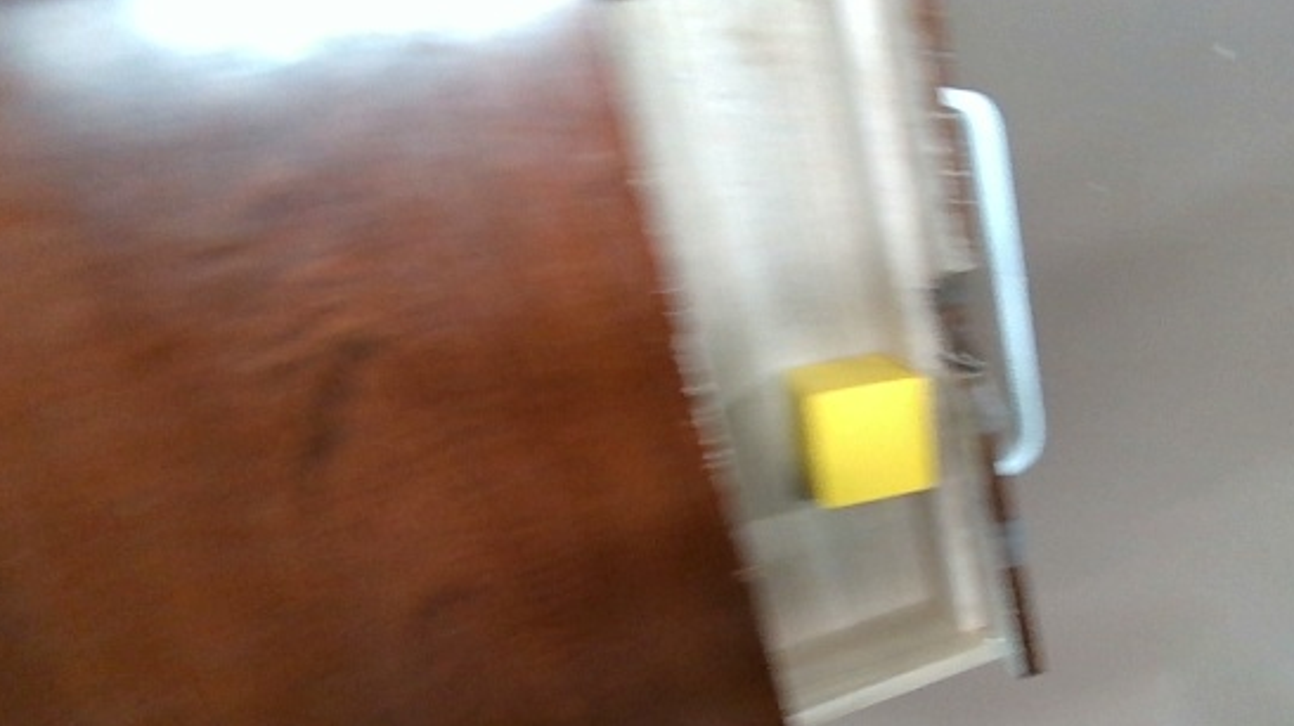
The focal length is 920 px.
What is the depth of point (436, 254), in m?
0.278
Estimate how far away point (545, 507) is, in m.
0.311
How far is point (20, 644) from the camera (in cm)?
28.8
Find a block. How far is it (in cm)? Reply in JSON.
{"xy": [864, 407], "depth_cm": 37.3}
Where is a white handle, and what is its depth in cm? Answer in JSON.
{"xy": [990, 159], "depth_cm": 51.8}
